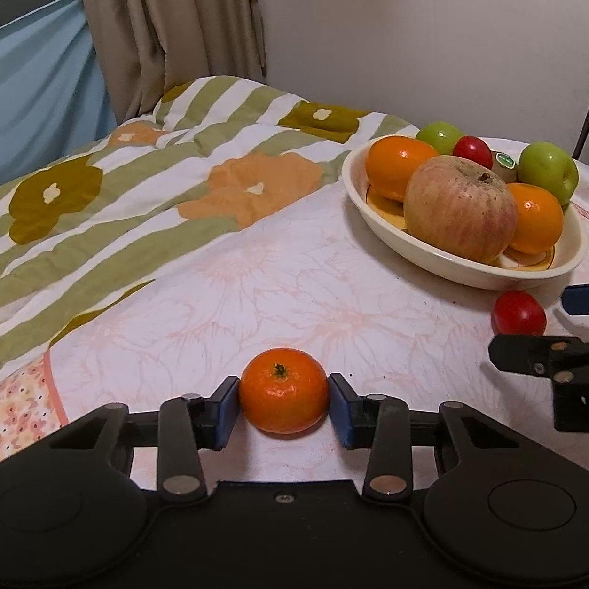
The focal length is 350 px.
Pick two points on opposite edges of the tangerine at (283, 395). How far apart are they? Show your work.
Real span ≈ 3.7 cm
Edges: (283, 347), (283, 435)
Span in pixels = 435 − 347 = 88 px
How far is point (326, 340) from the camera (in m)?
0.186
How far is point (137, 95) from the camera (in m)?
0.944
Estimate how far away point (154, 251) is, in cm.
51.8
